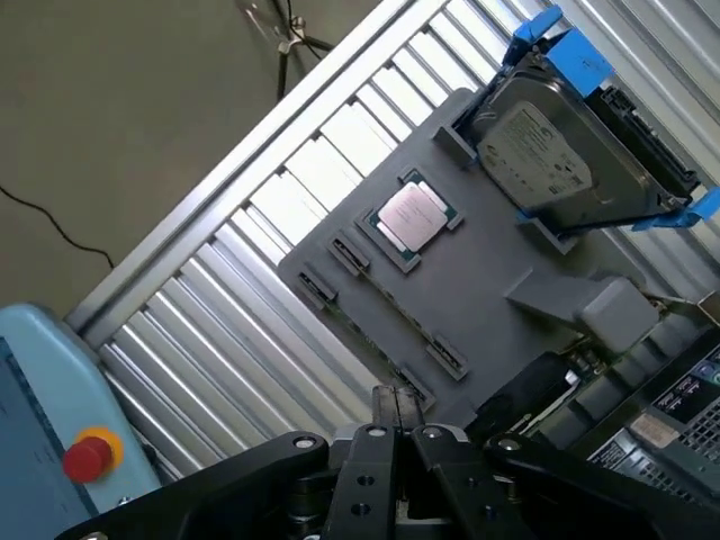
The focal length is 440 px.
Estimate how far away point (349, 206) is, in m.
0.35
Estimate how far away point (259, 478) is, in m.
0.09
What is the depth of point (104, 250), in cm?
127.8
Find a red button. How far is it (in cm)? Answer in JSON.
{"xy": [88, 458], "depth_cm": 30.8}
